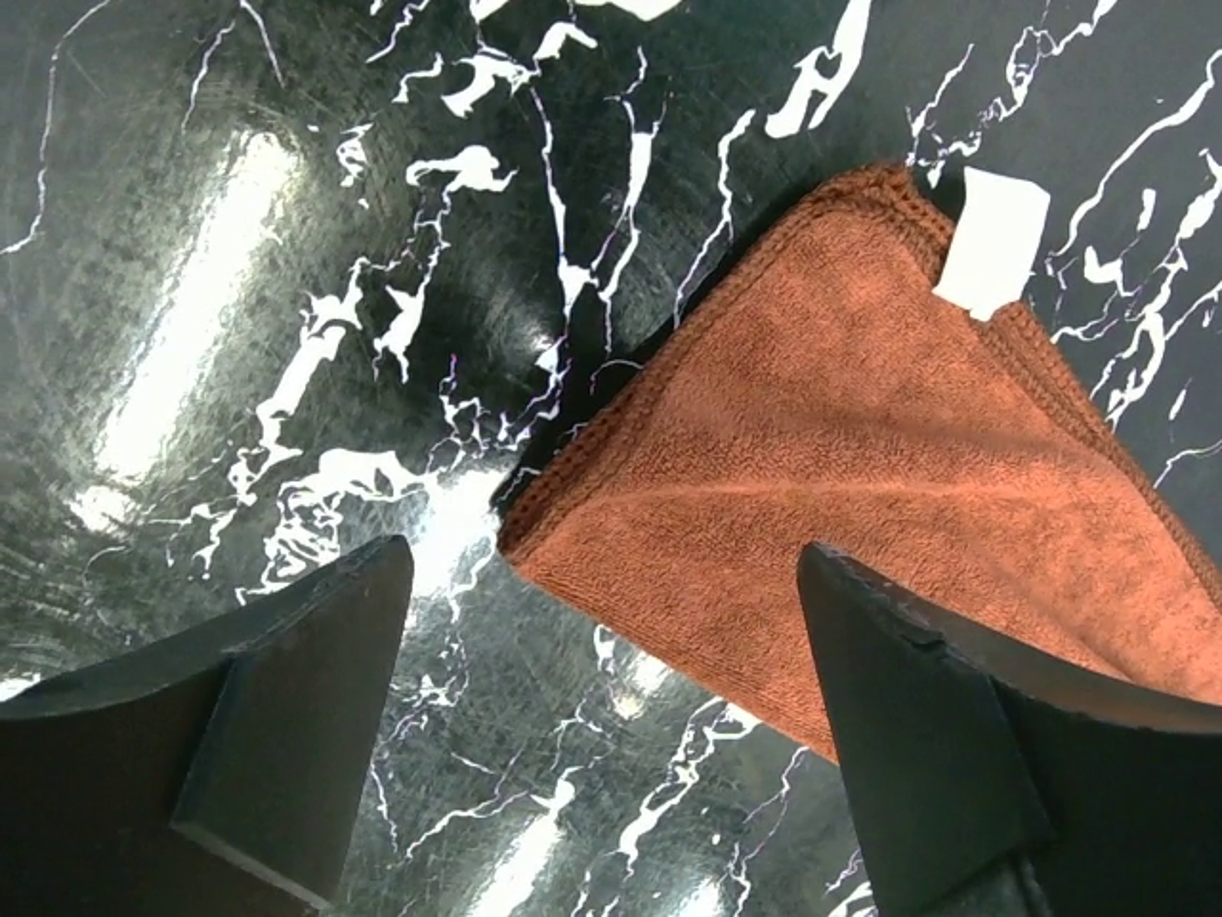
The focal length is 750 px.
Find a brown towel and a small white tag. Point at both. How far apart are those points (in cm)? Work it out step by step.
Brown towel: at (833, 405), depth ≈ 20.1 cm
Small white tag: at (999, 230), depth ≈ 19.2 cm
Difference in the image plane ≈ 6.1 cm
Depth difference = 20.1 − 19.2 = 0.9 cm
Distance = √(difference in the image plane² + depth difference²) = √(6.1² + 0.9²) = 6.2 cm
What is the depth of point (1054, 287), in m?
0.217
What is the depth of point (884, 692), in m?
0.107
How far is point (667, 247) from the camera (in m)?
0.186
